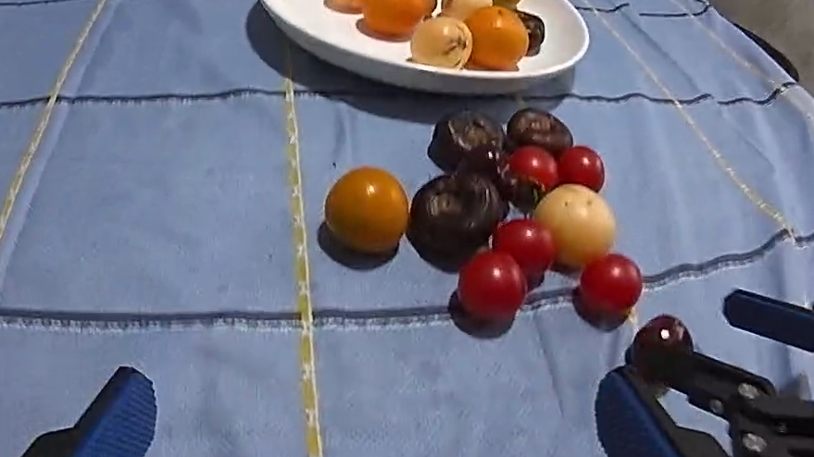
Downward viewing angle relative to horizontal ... 46°
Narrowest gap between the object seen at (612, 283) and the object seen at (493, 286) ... 3.4 cm
